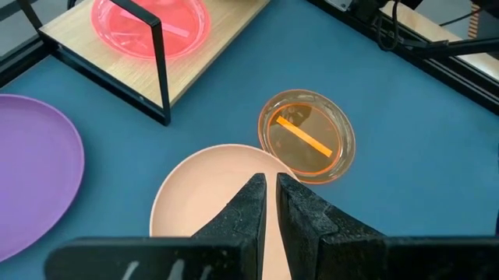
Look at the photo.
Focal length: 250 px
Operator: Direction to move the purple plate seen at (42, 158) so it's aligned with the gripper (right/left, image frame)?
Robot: right
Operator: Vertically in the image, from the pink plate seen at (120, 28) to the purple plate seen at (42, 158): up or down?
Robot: down
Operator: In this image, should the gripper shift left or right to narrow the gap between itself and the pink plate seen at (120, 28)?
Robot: left
